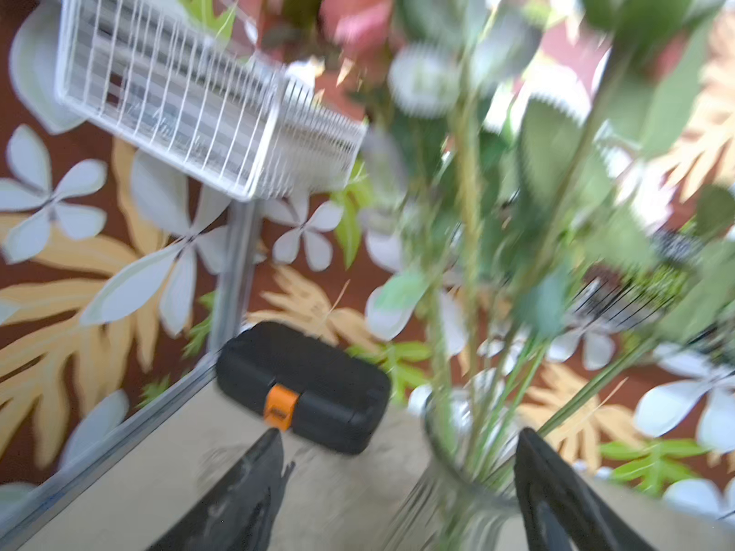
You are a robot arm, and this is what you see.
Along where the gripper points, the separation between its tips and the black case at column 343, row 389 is 25.6 cm.
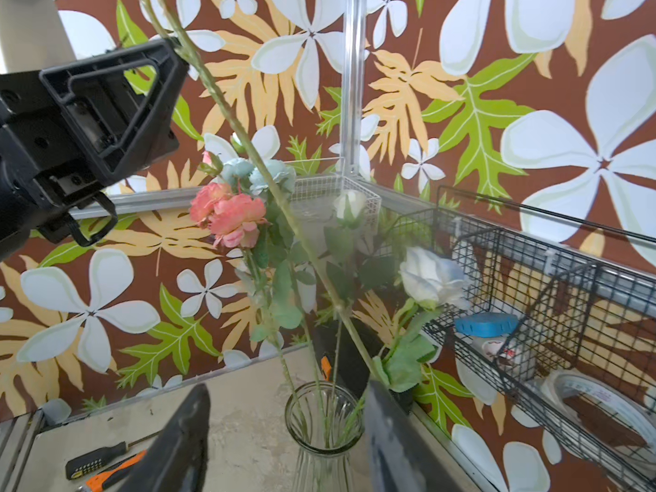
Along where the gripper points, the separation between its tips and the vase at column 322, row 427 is 18.2 cm.
